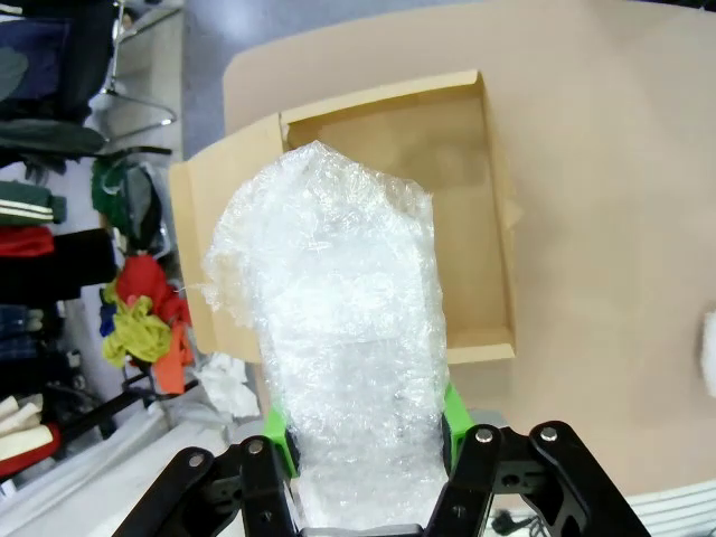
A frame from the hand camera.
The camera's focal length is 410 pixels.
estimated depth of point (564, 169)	0.365 m
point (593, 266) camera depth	0.372 m
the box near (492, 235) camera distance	0.398 m
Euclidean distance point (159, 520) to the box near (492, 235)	0.382 m
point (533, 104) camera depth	0.363 m
